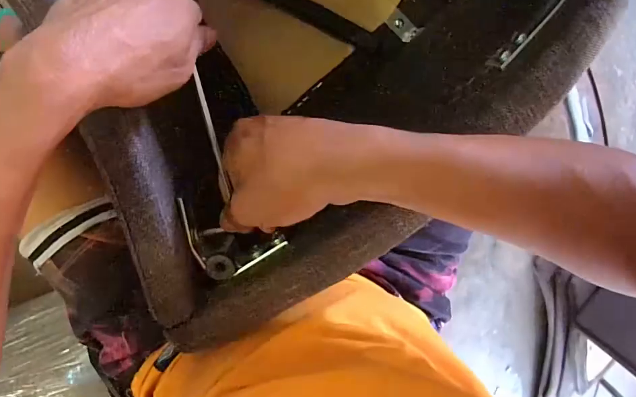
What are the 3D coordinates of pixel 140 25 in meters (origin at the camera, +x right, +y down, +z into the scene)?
(-0.086, -0.088, 0.180)

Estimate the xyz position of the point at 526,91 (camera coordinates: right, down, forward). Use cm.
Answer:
(13.4, -6.5, 23.2)

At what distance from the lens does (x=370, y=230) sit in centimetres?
26.1

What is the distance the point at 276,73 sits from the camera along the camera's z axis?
1.905 ft

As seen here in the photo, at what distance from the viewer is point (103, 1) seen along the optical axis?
6.96 inches

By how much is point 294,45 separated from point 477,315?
0.991 meters

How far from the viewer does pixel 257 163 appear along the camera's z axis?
23.5cm

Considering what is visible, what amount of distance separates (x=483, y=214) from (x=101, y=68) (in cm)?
19.6

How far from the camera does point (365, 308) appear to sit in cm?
33.6

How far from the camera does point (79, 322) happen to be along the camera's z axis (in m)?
0.352

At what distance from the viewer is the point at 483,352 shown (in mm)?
1240

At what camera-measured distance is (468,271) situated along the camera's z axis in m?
1.138

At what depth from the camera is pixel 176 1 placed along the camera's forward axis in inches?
8.12

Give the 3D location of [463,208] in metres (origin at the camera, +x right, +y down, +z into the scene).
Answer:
(0.073, 0.005, 0.197)
